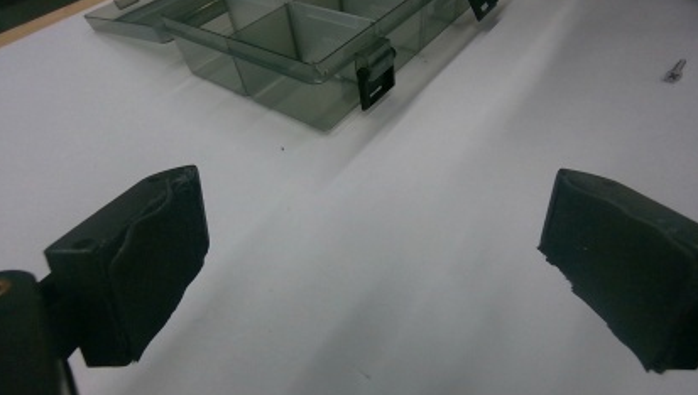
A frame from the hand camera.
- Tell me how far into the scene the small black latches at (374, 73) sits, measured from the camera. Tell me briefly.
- The small black latches at (374, 73) appears at a camera distance of 0.188 m.
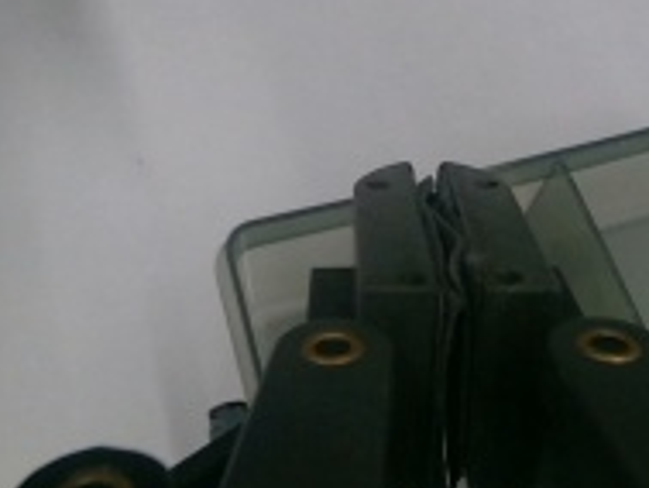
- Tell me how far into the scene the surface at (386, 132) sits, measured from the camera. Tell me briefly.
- The surface at (386, 132) appears at a camera distance of 0.189 m.
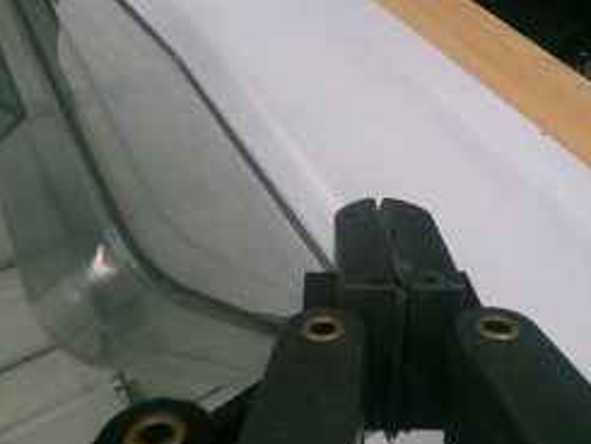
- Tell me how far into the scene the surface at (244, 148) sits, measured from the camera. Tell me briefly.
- The surface at (244, 148) appears at a camera distance of 0.294 m.
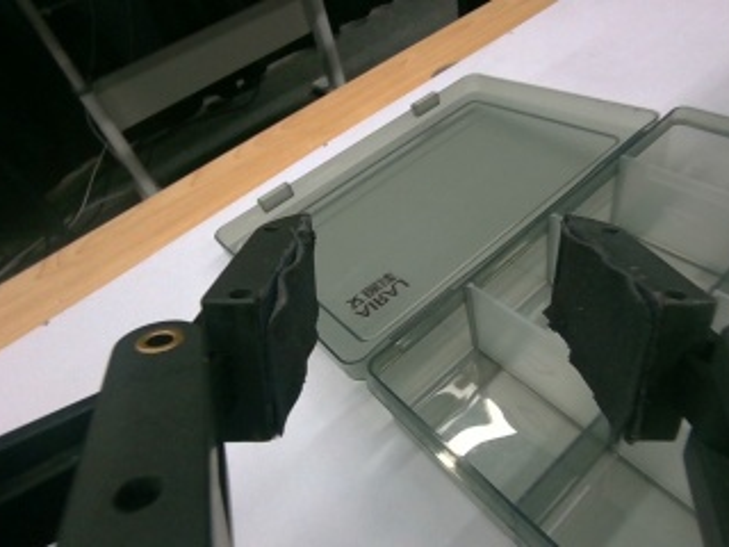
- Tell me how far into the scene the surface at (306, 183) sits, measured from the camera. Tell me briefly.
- The surface at (306, 183) appears at a camera distance of 0.311 m.
